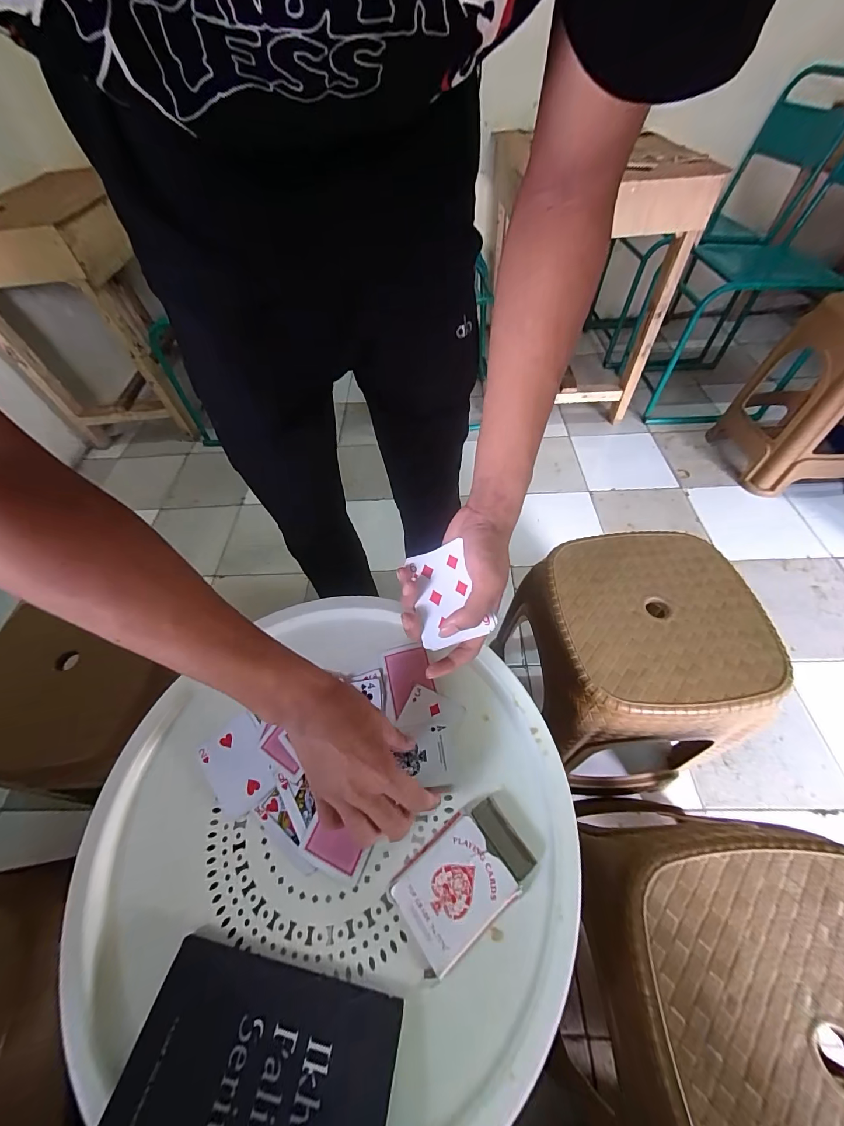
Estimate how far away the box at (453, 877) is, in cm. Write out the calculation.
Endpoints: (515, 831), (411, 935)
Physical size ~ 12.7 cm
Size in pixels = sqrt((515 - 411)**2 + (935 - 831)**2) = 147 px
Focal length ~ 380 px
Distance = focal length * physical size / size in pixels = 380 * 12.7 / 147 = 32.8 cm
